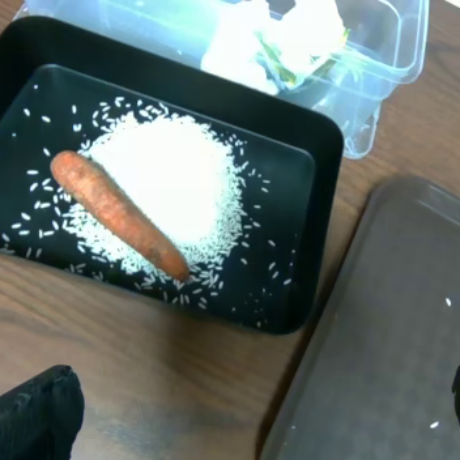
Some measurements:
From where the picture was taken, the black tray at (51, 67) is about 0.358 meters away.
Judging from the image, the orange carrot is about 0.126 meters long.
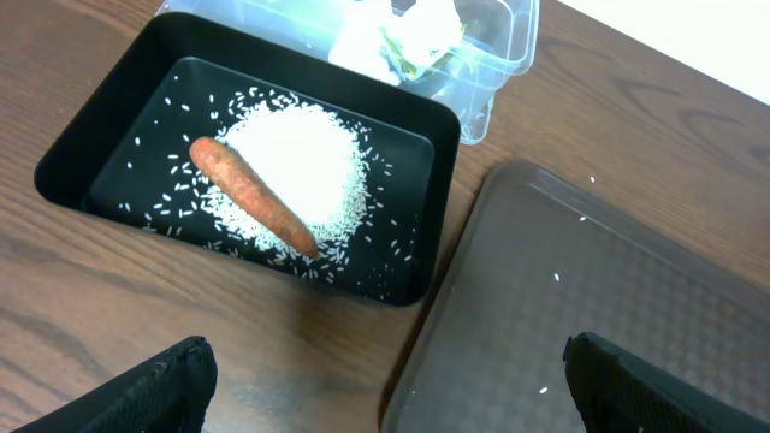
From where the picture was taken, the orange carrot is about 0.294 meters away.
